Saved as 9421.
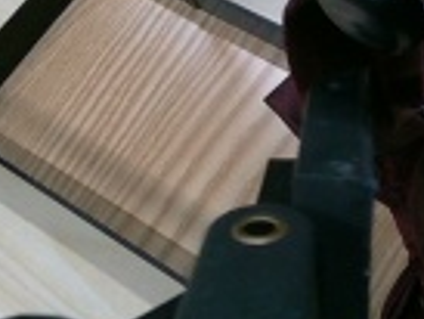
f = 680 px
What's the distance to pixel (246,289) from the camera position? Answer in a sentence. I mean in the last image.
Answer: Seen from the camera, pixel (246,289) lies at a depth of 6.4 cm.
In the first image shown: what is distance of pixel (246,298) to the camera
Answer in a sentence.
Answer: The photo places pixel (246,298) at a depth of 6.3 cm.
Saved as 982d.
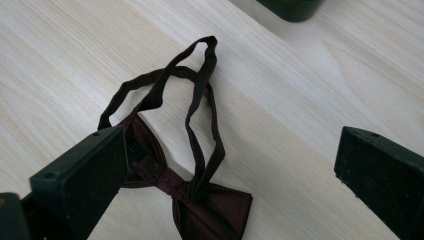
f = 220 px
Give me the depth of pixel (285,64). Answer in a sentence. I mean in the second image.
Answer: The distance between the lens and pixel (285,64) is 16.8 cm.
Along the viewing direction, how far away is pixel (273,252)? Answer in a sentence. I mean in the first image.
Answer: In camera coordinates, pixel (273,252) has a depth of 6.9 cm.
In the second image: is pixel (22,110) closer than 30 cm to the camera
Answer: Yes.
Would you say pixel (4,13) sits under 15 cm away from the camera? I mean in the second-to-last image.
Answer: No.
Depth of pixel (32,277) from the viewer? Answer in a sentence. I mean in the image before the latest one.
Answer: Pixel (32,277) appears at a camera distance of 28.6 cm.
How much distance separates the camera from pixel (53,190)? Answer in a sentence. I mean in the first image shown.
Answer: Pixel (53,190) is at a depth of 28.8 cm.
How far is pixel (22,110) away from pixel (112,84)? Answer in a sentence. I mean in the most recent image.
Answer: The distance of pixel (22,110) from pixel (112,84) is about 8.3 cm.
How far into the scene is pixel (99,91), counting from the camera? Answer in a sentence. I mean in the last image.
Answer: By my estimate, pixel (99,91) is 18.0 cm from the camera.
